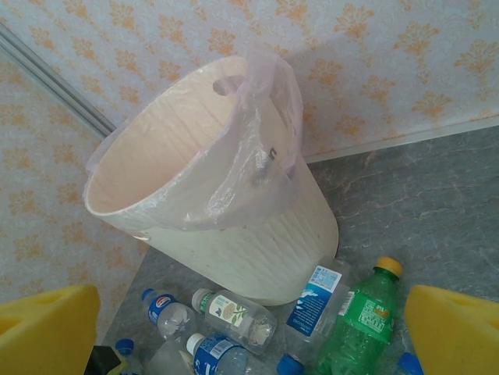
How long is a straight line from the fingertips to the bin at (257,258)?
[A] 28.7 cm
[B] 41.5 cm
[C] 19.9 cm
A
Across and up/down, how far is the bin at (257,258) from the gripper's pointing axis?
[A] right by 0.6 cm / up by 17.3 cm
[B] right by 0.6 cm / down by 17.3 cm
B
